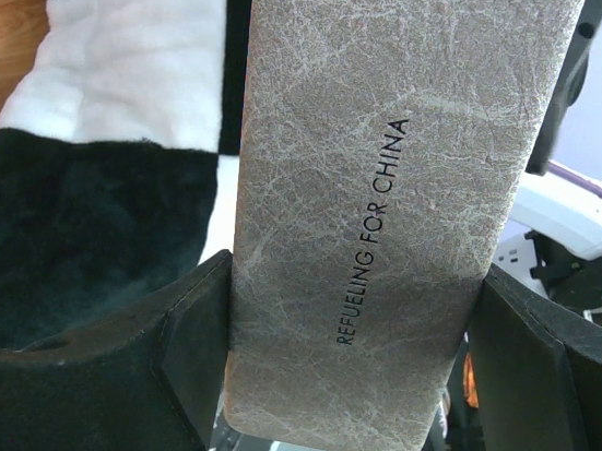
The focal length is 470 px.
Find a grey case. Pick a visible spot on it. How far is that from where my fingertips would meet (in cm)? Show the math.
Where the fingertips would meet: pixel (353, 252), depth ≈ 14.9 cm
Grey case: pixel (413, 19), depth ≈ 9.9 cm
Ahead = object depth − fingertip depth = 9.9 − 14.9 = -5.0 cm
Right of the fingertips ≈ 1.3 cm
Down from the fingertips ≈ -5.5 cm
Total distance = √(ahead² + right² + down²) = √((-5.0)² + 1.3² + (-5.5)²) = 7.5 cm
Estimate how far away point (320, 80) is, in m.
0.105
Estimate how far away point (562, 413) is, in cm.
7.9
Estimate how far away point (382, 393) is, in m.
0.145
